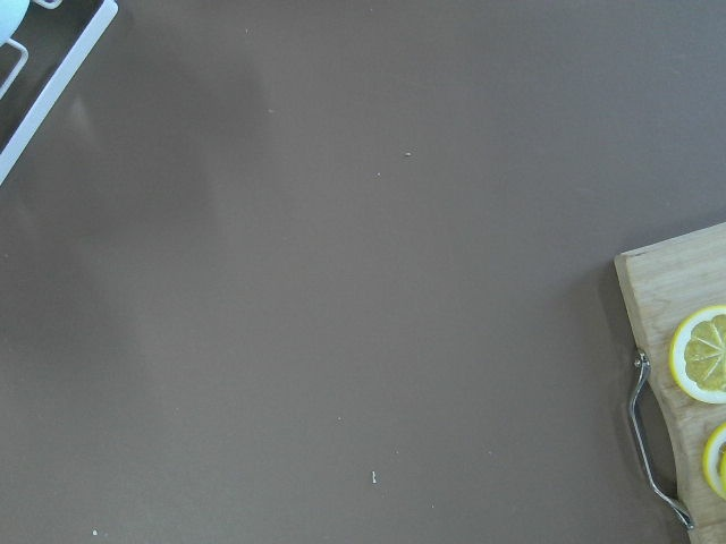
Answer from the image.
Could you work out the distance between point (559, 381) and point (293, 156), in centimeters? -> 21.8
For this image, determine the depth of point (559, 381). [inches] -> 13.1
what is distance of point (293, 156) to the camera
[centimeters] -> 32.8
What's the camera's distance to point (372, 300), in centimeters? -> 33.1
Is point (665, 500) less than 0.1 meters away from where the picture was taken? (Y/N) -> N
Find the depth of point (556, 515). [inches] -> 13.2
